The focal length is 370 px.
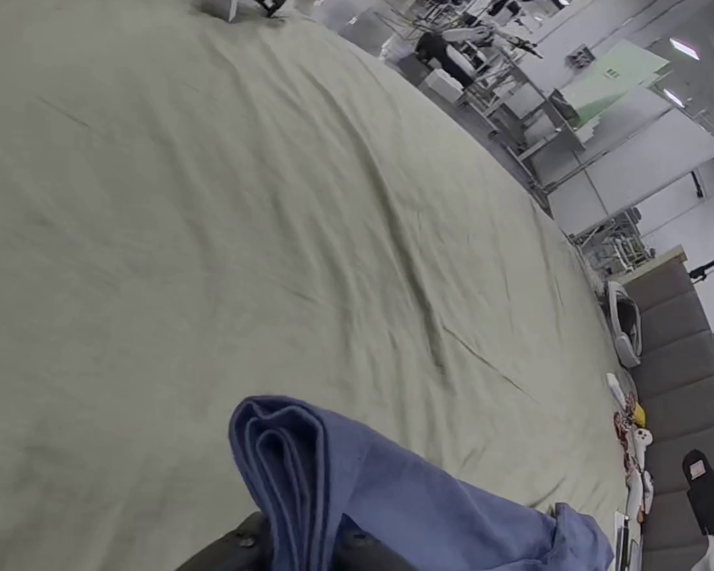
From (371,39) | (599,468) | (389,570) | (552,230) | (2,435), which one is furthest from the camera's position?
(371,39)

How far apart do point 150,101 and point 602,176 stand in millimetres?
3613

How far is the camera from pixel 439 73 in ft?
9.903

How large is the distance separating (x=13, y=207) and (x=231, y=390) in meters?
0.221

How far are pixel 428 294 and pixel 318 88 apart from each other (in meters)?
0.382

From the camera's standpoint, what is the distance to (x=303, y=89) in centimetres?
52.2

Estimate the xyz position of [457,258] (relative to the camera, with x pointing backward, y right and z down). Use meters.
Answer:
(-0.522, 0.145, -0.041)

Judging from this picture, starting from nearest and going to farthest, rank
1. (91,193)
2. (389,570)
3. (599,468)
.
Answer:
(389,570) → (91,193) → (599,468)

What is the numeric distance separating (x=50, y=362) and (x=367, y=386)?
9.52 inches

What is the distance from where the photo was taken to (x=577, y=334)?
78.0 cm

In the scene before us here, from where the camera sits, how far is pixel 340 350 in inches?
11.95

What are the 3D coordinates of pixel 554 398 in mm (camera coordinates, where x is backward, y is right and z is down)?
(-547, 338, 171)

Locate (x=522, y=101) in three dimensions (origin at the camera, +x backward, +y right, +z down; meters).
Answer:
(-4.471, 2.311, -2.608)

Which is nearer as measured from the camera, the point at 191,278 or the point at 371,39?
the point at 191,278

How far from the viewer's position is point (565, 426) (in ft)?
1.766

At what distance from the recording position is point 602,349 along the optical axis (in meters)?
0.894

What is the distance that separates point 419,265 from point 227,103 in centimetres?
29.8

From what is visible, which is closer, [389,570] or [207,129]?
[389,570]

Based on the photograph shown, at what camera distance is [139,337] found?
0.207 metres

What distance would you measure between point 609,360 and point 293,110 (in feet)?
3.341

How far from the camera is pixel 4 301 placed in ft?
0.520

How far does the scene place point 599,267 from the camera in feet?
12.133

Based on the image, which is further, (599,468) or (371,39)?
(371,39)
